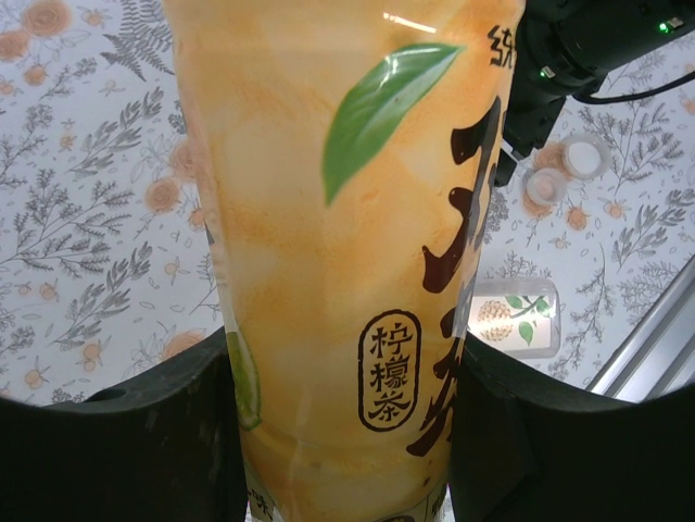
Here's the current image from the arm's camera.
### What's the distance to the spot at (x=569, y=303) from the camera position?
14.6 inches.

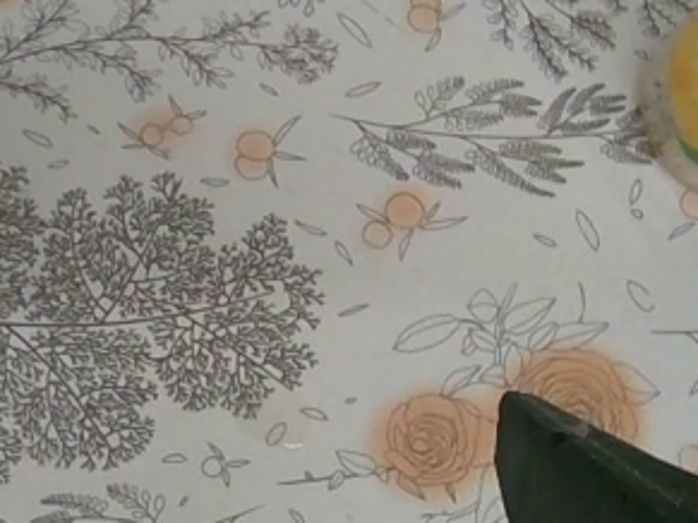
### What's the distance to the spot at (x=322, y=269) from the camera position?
10.9 inches.

